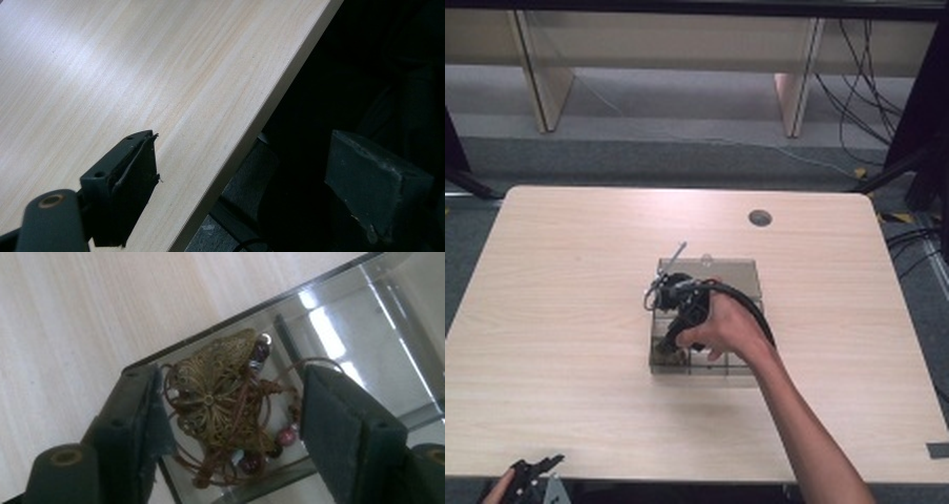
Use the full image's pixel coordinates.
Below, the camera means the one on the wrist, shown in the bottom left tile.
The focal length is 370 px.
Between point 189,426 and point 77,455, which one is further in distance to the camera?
point 189,426

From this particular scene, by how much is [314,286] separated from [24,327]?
0.139 meters

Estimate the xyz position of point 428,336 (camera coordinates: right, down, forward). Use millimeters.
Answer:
(89, -18, 166)

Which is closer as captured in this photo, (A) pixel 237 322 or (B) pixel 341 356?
(A) pixel 237 322

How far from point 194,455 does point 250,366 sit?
4.6 cm

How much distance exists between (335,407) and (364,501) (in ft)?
0.066

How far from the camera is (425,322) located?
0.166 meters

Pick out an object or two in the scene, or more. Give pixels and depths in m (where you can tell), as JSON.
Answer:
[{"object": "smoky clear box", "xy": [432, 317]}, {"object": "pendant", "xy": [217, 394], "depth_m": 0.142}]

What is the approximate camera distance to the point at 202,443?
150 millimetres

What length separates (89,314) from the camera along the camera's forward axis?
0.177 meters

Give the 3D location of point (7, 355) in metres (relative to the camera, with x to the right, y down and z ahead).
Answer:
(-0.108, -0.011, 0.178)

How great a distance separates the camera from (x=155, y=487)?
0.171 metres

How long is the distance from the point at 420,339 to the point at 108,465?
148 millimetres

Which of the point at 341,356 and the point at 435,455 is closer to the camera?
the point at 435,455

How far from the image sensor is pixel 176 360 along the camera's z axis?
0.458 ft

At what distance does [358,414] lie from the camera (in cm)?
7.6

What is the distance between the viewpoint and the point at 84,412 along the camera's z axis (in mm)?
174

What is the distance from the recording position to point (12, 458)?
0.175 meters
